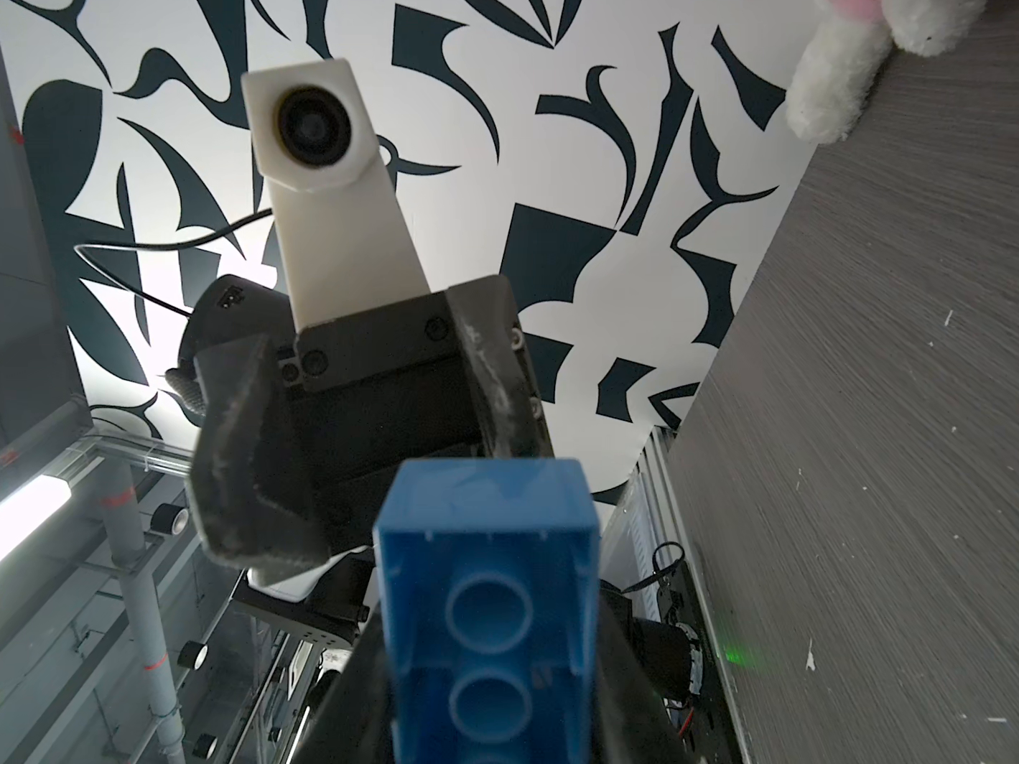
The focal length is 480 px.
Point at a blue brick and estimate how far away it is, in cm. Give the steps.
Location: (487, 529)
Opposite edges: (383, 614), (595, 614)
Size in the image = 595 − 383 = 212 px
Real size ≈ 3.1 cm
Depth = focal length × real size / size in the image = 480 × 3.1 / 212 = 7.0 cm
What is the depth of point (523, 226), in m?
0.591
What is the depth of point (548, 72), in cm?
51.9
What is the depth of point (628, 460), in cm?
71.6
